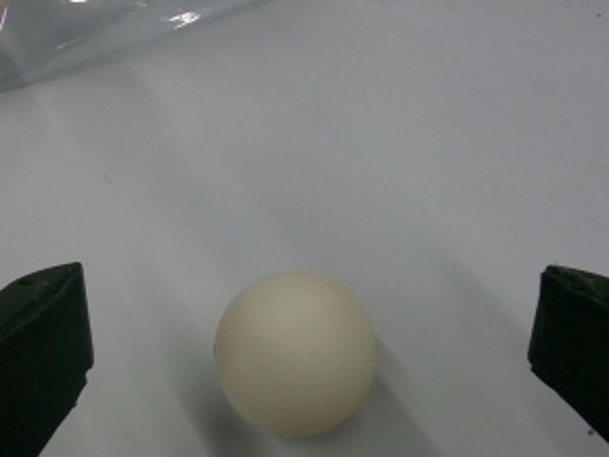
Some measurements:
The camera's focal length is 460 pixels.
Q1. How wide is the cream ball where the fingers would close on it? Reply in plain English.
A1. 1.5 inches

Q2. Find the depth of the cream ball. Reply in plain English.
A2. 3.7 inches from the camera.

